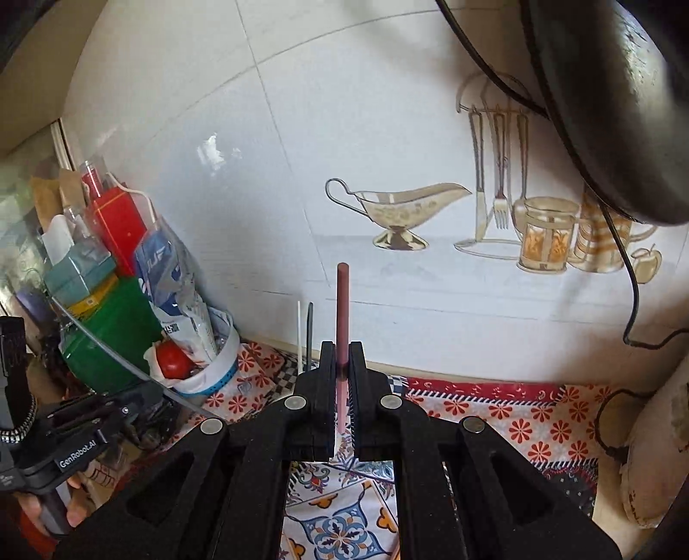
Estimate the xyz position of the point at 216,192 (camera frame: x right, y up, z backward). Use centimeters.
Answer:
(-15.9, 12.2, -31.0)

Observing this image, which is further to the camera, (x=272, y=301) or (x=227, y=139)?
(x=272, y=301)

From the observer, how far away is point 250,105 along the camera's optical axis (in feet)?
0.696

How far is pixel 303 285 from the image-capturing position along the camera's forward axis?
35.9 centimetres

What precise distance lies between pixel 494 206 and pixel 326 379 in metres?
0.193

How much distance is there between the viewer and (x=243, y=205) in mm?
307

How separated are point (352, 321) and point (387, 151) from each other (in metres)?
0.231

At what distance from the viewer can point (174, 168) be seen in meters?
0.311

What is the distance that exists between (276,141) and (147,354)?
436 mm

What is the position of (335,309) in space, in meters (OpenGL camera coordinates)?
(-0.002, -0.034, -0.363)

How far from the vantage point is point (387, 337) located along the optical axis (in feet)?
1.160

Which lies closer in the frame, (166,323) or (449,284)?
(449,284)

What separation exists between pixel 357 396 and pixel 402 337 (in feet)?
0.890

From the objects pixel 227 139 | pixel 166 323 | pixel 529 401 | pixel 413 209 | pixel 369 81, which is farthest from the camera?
pixel 166 323

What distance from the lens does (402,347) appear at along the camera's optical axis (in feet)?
1.164

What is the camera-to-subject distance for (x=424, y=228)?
9.12 inches

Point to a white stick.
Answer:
(299, 336)

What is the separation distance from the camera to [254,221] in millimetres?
318
